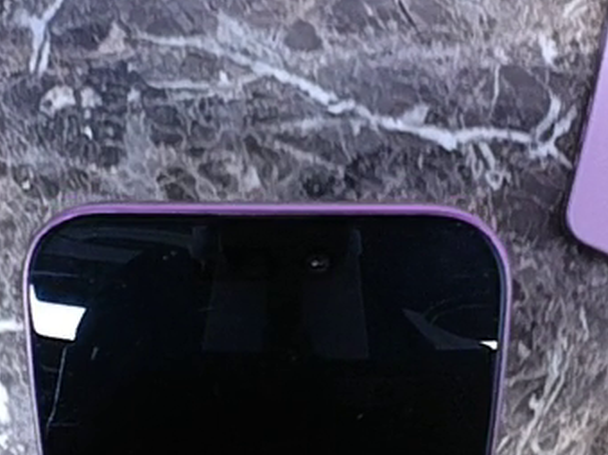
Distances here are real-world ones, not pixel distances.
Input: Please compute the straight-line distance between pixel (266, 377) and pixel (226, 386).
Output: 0.6 centimeters
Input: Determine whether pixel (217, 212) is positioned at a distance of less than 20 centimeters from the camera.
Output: Yes
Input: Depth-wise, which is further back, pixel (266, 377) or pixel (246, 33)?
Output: Pixel (246, 33)
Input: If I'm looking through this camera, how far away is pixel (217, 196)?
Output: 24.6 centimeters
